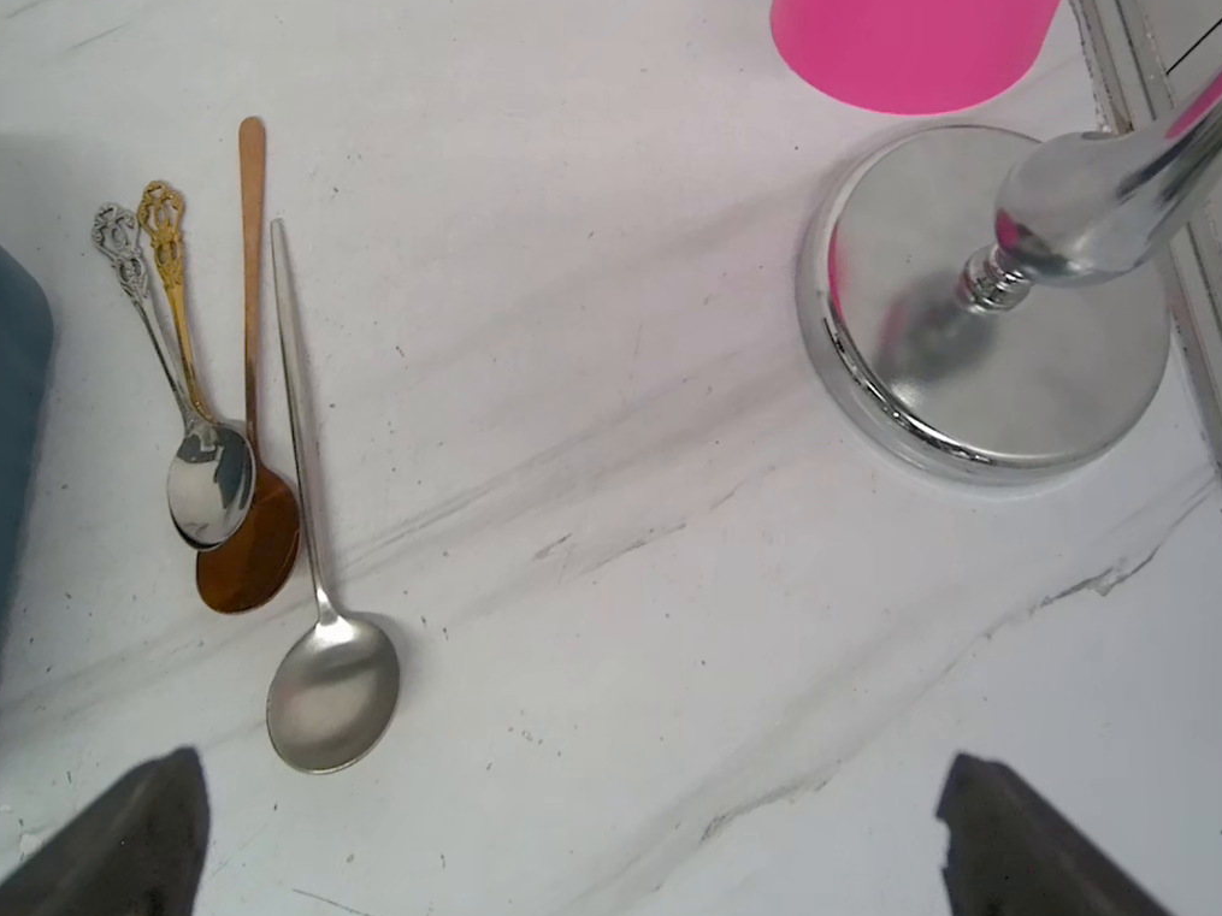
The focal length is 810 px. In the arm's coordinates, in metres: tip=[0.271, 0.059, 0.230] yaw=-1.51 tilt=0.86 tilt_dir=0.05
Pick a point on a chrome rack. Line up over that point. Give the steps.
Chrome rack: at (998, 361)
Where the gripper would land: (564, 741)
Offset right in the picture ≈ 0.172 m
Offset up in the picture ≈ 0.132 m
Picture right, in the arm's axes = (cos(yaw), sin(yaw)) = (cos(-1.51), sin(-1.51)) = (0.061, -0.998)
Picture up, in the arm's axes = (-sin(yaw), cos(yaw)) = (0.998, 0.061)
Move = offset right × picture right + offset up × picture up = 0.172 × (0.061, -0.998) + 0.132 × (0.998, 0.061) = (0.142, -0.164) m
Target = tip + move = (0.271, 0.059) + (0.142, -0.164) = (0.413, -0.105) m
Distance to move = √(0.142² + (-0.164)²) = 0.217 m
Lined up before the move (within 0.02 m)? 0.217 ≥ 0.02, so no
